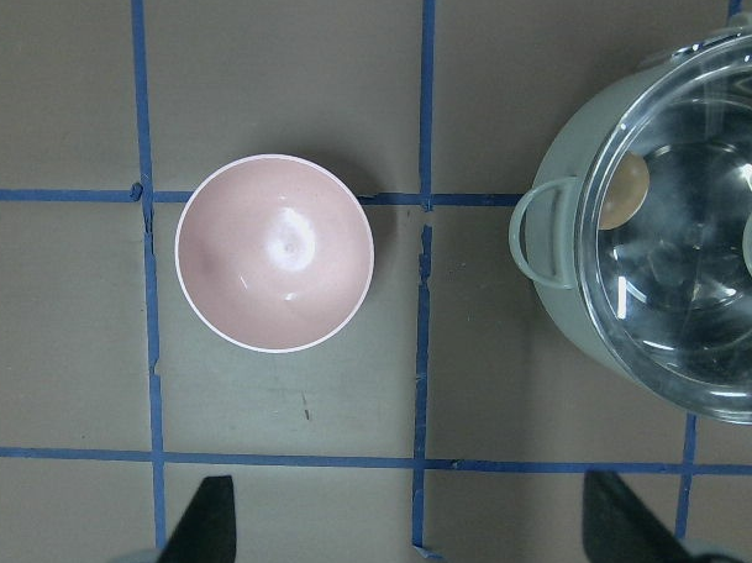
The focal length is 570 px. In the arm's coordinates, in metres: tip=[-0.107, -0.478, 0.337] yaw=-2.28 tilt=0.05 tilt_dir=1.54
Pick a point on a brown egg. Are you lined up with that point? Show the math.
Brown egg: at (630, 182)
Where the gripper would land: (390, 295)
Error right in the picture ≈ 0.168 m
Error up in the picture ≈ 0.093 m
Picture right, in the arm's axes = (cos(yaw), sin(yaw)) = (cos(-2.28), sin(-2.28)) = (-0.651, -0.759)
Picture up, in the arm's axes = (-sin(yaw), cos(yaw)) = (0.759, -0.651)
Move = error right · picture right + error up · picture up = 0.168 · (-0.651, -0.759) + 0.093 · (0.759, -0.651) = (-0.039, -0.188) m
Target = tip + move = (-0.107, -0.478) + (-0.039, -0.188) = (-0.146, -0.666) m
Length of the move = √((-0.039)² + (-0.188)²) = 0.192 m
Lined up (within 0.02 m)? 0.192 ≥ 0.02, so no
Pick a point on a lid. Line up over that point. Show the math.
Lid: at (666, 201)
Where the gripper would land: (390, 295)
Error right in the picture ≈ 0.211 m
Error up in the picture ≈ 0.078 m
Picture right, in the arm's axes = (cos(yaw), sin(yaw)) = (cos(-2.28), sin(-2.28)) = (-0.651, -0.759)
Picture up, in the arm's axes = (-sin(yaw), cos(yaw)) = (0.759, -0.651)
Move = error right · picture right + error up · picture up = 0.211 · (-0.651, -0.759) + 0.078 · (0.759, -0.651) = (-0.078, -0.211) m
Target = tip + move = (-0.107, -0.478) + (-0.078, -0.211) = (-0.185, -0.689) m
Length of the move = √((-0.078)² + (-0.211)²) = 0.225 m
Already lined up (within 0.02 m)? 0.225 ≥ 0.02, so no
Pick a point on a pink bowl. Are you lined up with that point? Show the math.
Pink bowl: at (275, 243)
Where the gripper would land: (390, 295)
Error right in the picture ≈ -0.098 m
Error up in the picture ≈ 0.046 m
Picture right, in the arm's axes = (cos(yaw), sin(yaw)) = (cos(-2.28), sin(-2.28)) = (-0.651, -0.759)
Picture up, in the arm's axes = (-sin(yaw), cos(yaw)) = (0.759, -0.651)
Move = error right · picture right + error up · picture up = -0.098 · (-0.651, -0.759) + 0.046 · (0.759, -0.651) = (0.099, 0.044) m
Target = tip + move = (-0.107, -0.478) + (0.099, 0.044) = (-0.008, -0.434) m
Length of the move = √(0.099² + 0.044²) = 0.108 m
Lined up (within 0.02 m)? 0.108 ≥ 0.02, so no
